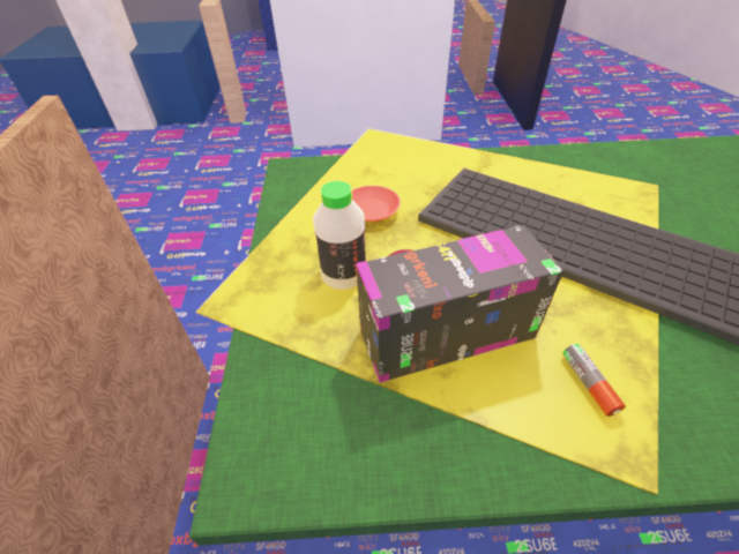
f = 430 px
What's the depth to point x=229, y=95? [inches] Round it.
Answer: 80 in
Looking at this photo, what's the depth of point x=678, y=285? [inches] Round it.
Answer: 18 in
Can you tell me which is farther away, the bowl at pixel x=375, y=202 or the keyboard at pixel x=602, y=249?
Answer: the bowl
